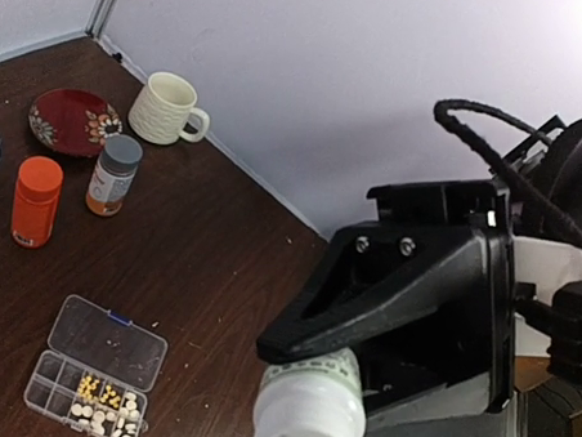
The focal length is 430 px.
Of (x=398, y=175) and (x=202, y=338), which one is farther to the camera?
(x=398, y=175)

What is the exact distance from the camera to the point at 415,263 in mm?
134

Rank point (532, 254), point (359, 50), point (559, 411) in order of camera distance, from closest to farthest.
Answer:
point (532, 254) < point (359, 50) < point (559, 411)

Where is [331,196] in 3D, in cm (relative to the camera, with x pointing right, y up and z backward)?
(7.8, 4.2, -83.0)

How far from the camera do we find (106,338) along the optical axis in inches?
17.39

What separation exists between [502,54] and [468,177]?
223 mm

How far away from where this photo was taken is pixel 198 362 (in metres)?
0.514

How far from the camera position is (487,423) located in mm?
738

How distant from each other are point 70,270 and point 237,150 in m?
0.447

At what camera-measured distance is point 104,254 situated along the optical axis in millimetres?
536

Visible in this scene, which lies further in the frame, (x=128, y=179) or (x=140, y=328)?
(x=128, y=179)

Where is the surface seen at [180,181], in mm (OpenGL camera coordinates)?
(-181, 63, -699)

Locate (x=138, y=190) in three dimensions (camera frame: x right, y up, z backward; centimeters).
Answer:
(-23.2, 4.6, -63.6)

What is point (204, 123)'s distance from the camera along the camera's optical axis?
731 millimetres

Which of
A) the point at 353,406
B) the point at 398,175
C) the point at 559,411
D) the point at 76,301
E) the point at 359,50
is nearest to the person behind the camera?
the point at 353,406

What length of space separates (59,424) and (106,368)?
83 mm

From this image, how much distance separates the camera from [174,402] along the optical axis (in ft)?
1.519

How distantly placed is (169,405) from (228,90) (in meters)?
0.577

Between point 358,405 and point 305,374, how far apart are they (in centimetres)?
1.6

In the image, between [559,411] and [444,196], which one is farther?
[559,411]

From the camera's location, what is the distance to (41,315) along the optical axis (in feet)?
1.432

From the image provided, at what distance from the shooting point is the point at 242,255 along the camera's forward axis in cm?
67.1

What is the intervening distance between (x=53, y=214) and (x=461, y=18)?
638mm
